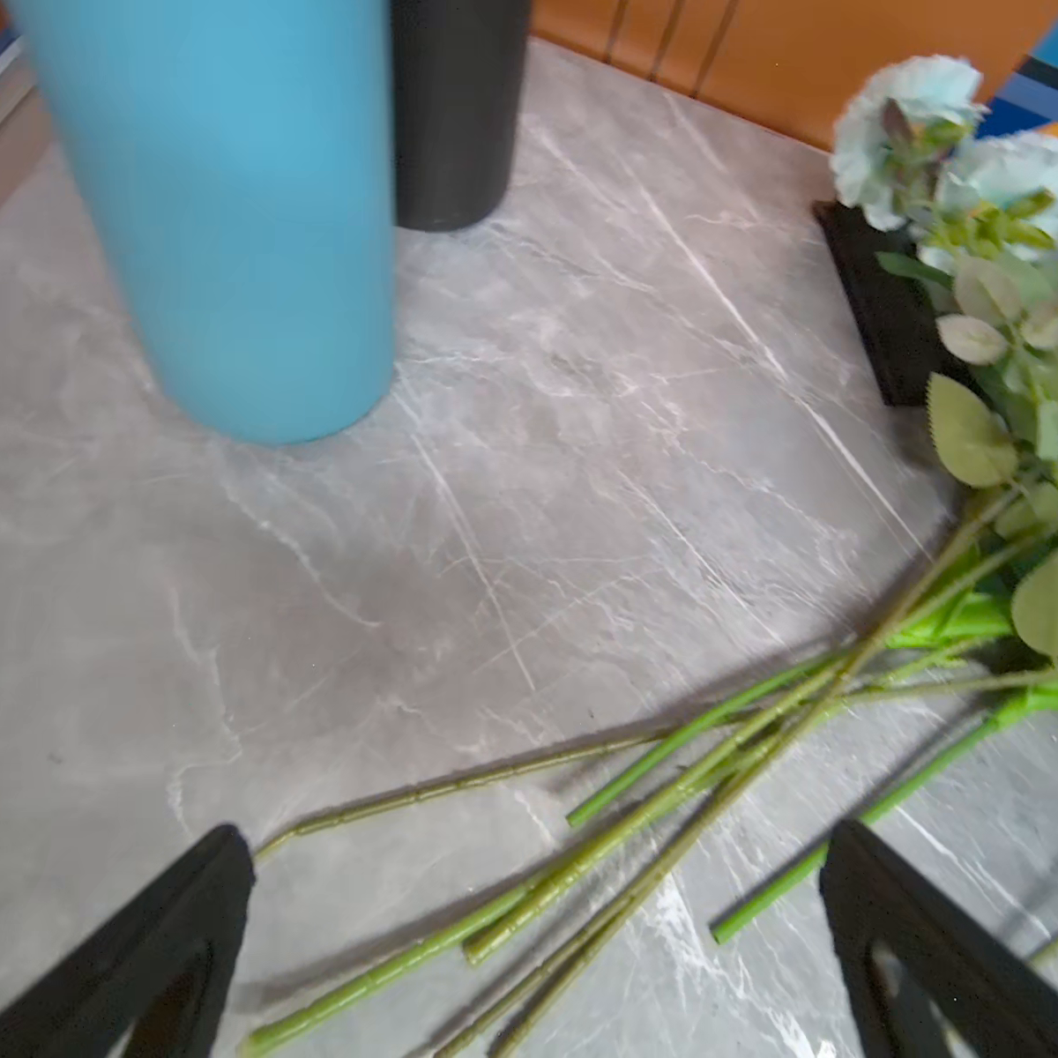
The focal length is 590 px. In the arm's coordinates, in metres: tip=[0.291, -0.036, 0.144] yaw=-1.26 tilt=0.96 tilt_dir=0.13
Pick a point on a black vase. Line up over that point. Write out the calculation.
Black vase: at (456, 38)
Spot straight below the gripper: (448, 846)
Offset right in the picture ≈ -0.028 m
Offset up in the picture ≈ 0.276 m
Picture right, in the arm's axes = (cos(yaw), sin(yaw)) = (cos(-1.26), sin(-1.26)) = (0.306, -0.952)
Picture up, in the arm's axes = (-sin(yaw), cos(yaw)) = (0.952, 0.306)
Move = offset right · picture right + offset up · picture up = -0.028 · (0.306, -0.952) + 0.276 · (0.952, 0.306) = (0.254, 0.111) m
New position = tip + move = (0.291, -0.036) + (0.254, 0.111) = (0.545, 0.075) m
Distance to move = √(0.254² + 0.111²) = 0.277 m
Already lined up (within 0.02 m)? 0.277 ≥ 0.02, so no
